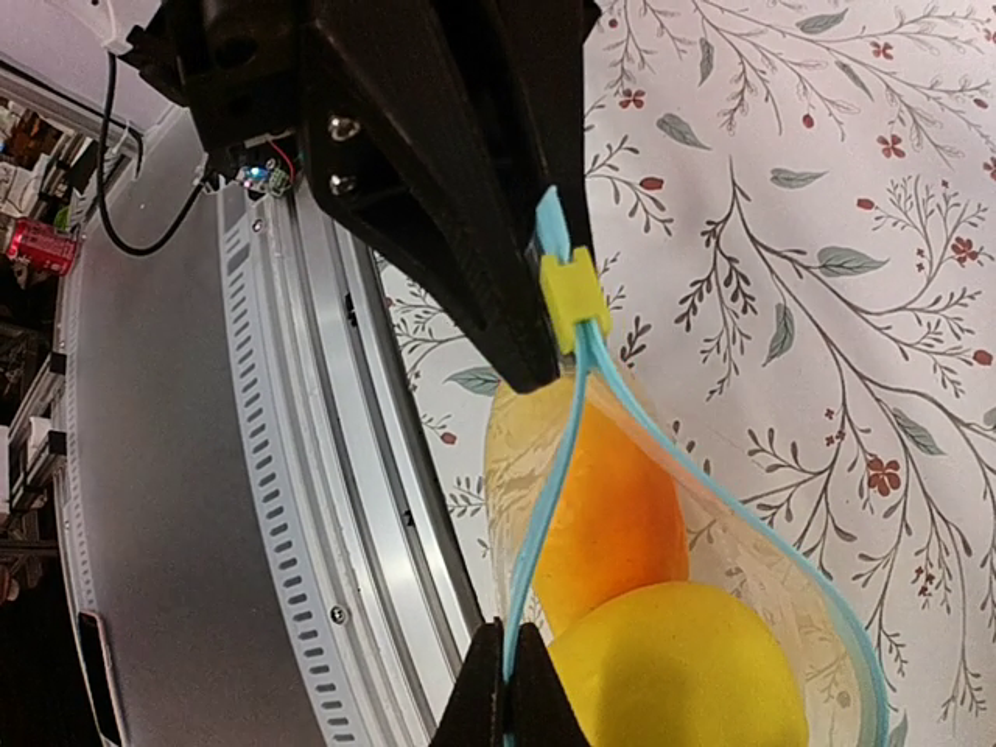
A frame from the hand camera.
> For this frame, decide whether the end effector is aligned with the rounded bright yellow fruit at x=673, y=665 to within 0.02 m. Write 1 for yes and 0 for no.
0
> How far away does the rounded bright yellow fruit at x=673, y=665 sit from the point where this was shot in meters?
0.102 m.
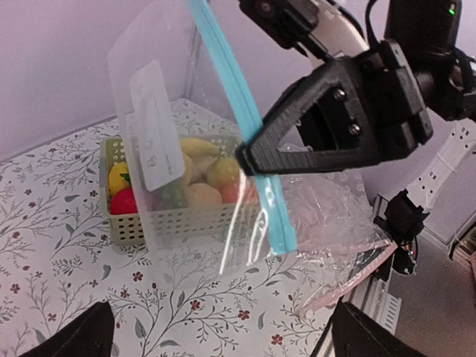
> For this frame, decide whether the end effector is aligned with the basket at x=207, y=224 to within 0.022 m. Write 1 for yes and 0 for no.
1
> How far away does the basket at x=207, y=224 sit from the point where this was shot in meters?
0.151 m.
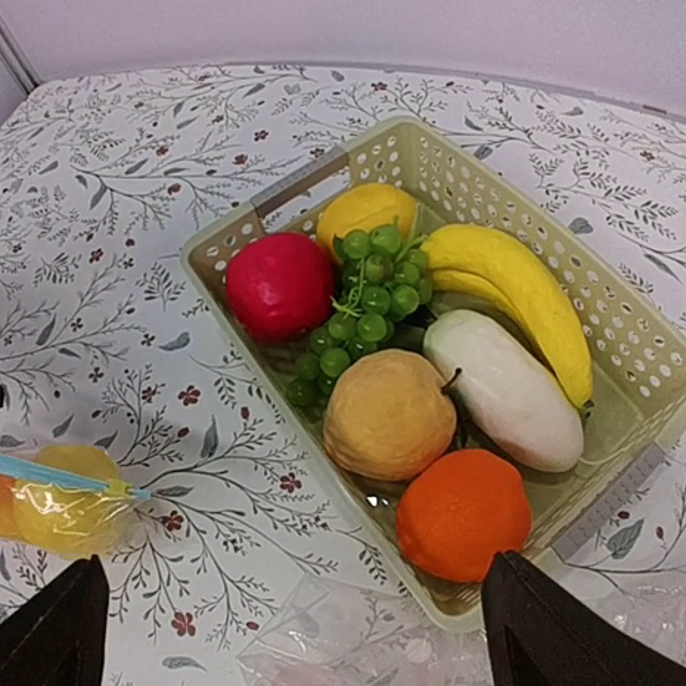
> How far away does the rounded bright yellow fruit at x=372, y=205 sit from the point where this was shot in meters?
0.348 m.
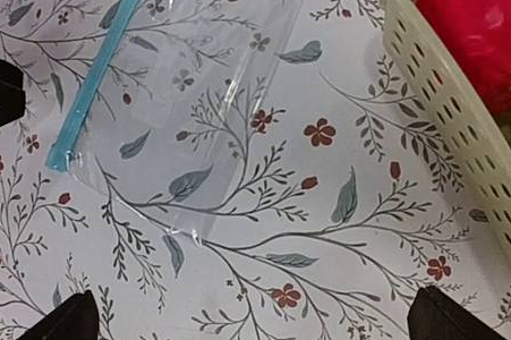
> How far away does the red fruit at x=487, y=11 sit from the point where this was shot in meters?
0.138 m.
